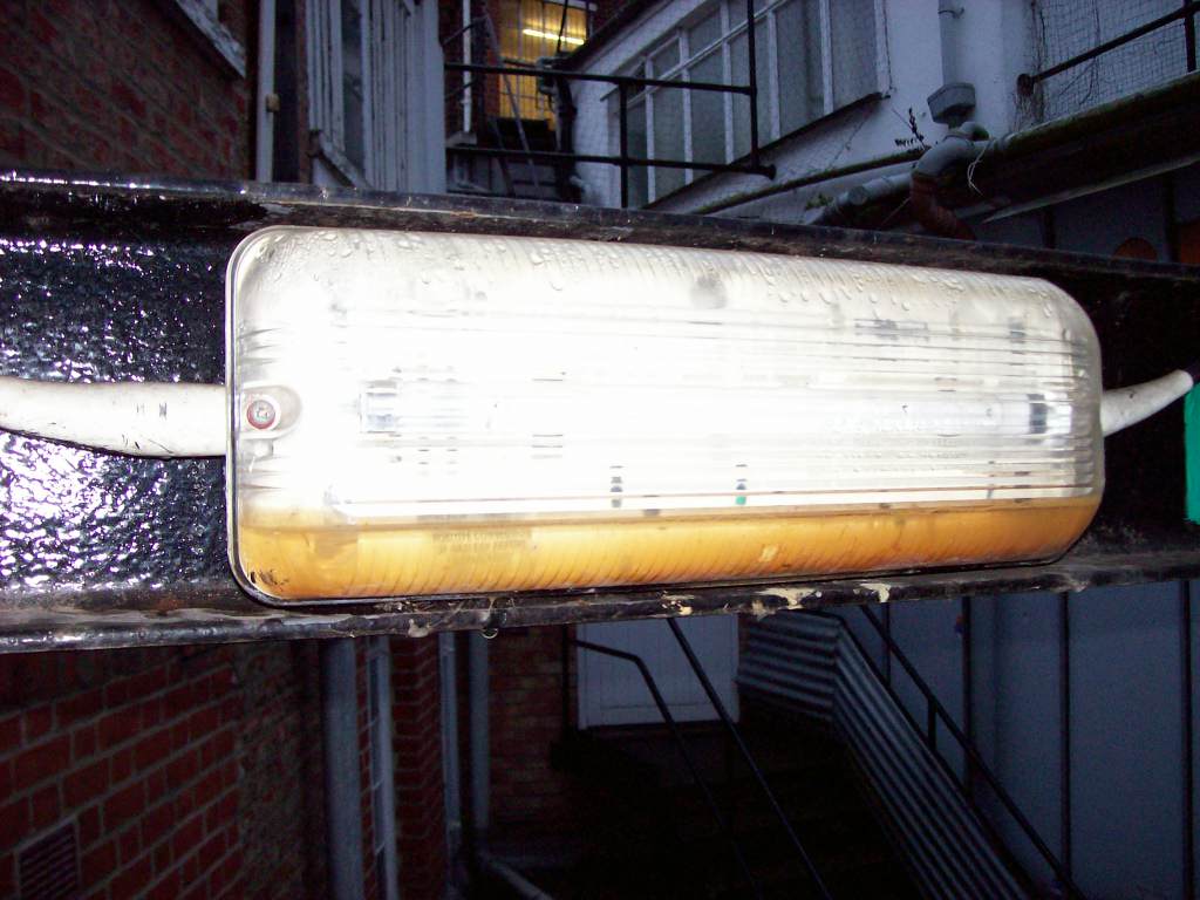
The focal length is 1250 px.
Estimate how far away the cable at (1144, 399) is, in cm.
61.5
